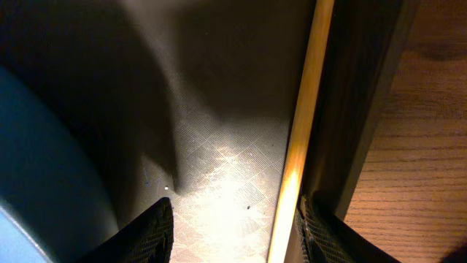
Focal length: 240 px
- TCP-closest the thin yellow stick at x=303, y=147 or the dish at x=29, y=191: thin yellow stick
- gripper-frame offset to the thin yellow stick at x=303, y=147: right: 27 mm / up: 28 mm / forward: 7 mm
